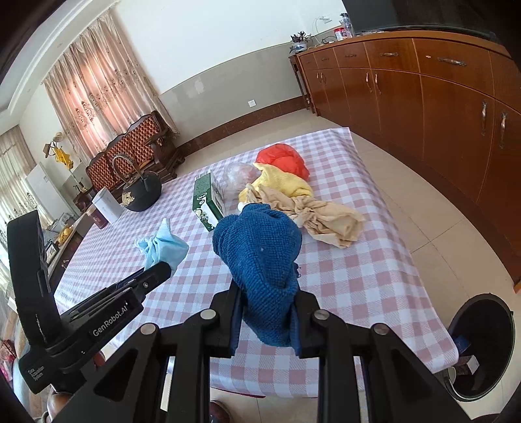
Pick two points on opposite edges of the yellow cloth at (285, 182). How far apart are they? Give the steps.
Actual span ~ 7.3 cm
Edges: (260, 176), (311, 189)
Span in the image = sqrt((311 - 260)**2 + (189 - 176)**2) = 53 px
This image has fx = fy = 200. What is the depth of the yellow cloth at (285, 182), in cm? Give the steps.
Depth = focal length * actual span / span in the image = 200 * 7.3 / 53 = 27.5 cm
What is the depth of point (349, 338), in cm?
6.0
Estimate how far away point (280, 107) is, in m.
2.32
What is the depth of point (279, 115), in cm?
239.6
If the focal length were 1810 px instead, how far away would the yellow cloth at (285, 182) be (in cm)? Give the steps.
Depth = focal length * actual span / span in the image = 1810 * 7.3 / 53 = 249.3 cm
